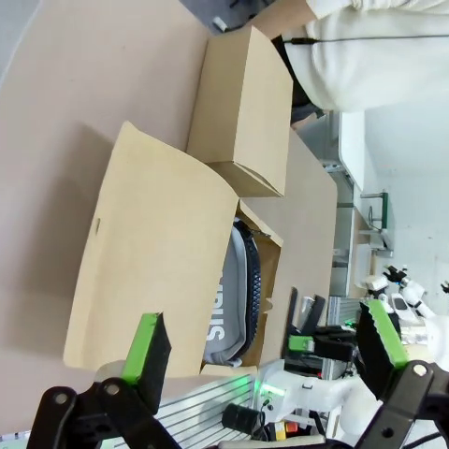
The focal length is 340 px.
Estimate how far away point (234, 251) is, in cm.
48.1
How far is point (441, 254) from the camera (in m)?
3.071
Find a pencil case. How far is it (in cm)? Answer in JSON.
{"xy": [236, 298], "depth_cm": 48.5}
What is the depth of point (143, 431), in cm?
7.4
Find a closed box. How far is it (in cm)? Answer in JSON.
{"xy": [246, 103], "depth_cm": 46.3}
